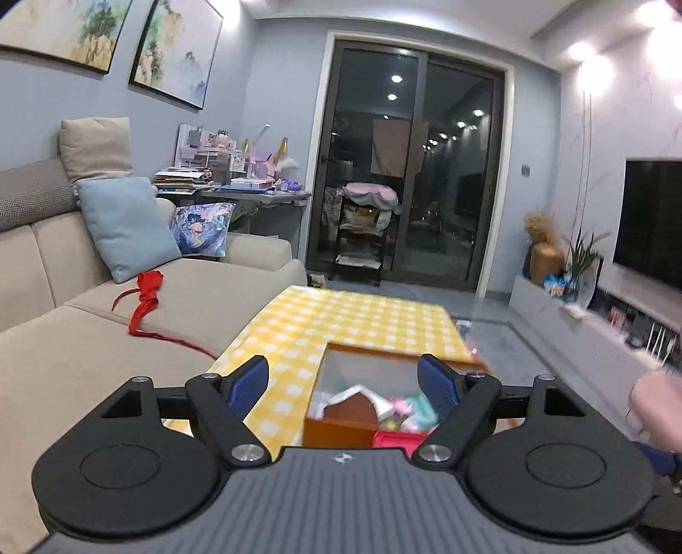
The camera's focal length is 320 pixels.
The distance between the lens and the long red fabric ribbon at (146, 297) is 80 cm.
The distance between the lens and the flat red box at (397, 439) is 33 cm.
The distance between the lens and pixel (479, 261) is 284 cm.
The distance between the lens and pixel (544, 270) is 217 cm.
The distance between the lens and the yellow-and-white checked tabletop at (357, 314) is 98 cm.
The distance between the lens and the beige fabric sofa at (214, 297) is 95 cm.
